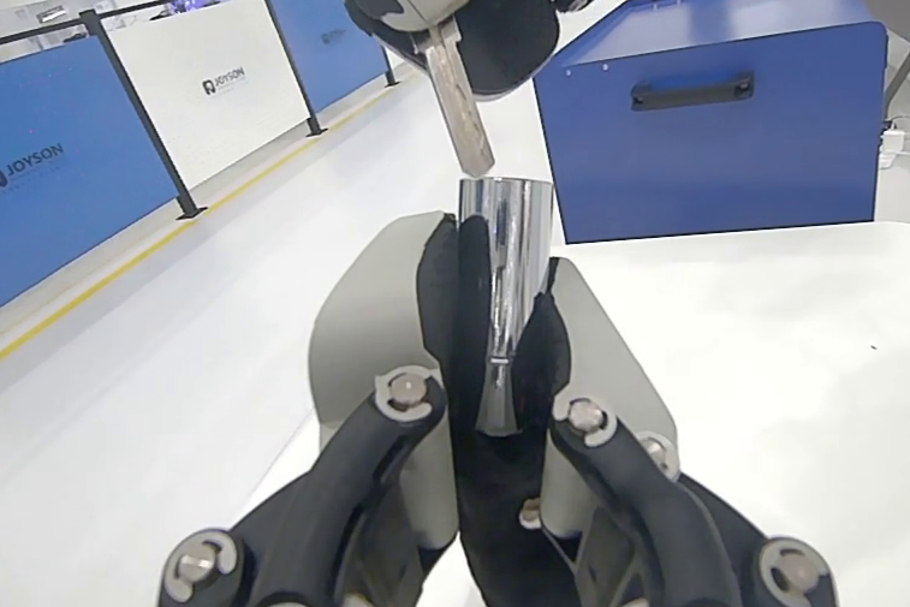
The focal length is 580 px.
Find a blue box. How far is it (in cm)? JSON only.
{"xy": [711, 108], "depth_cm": 69.1}
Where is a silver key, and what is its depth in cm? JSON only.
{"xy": [459, 108], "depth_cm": 11.8}
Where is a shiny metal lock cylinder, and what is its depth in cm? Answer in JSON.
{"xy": [504, 251], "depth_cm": 11.3}
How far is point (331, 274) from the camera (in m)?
2.297
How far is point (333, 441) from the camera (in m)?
0.084
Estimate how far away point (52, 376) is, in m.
2.119
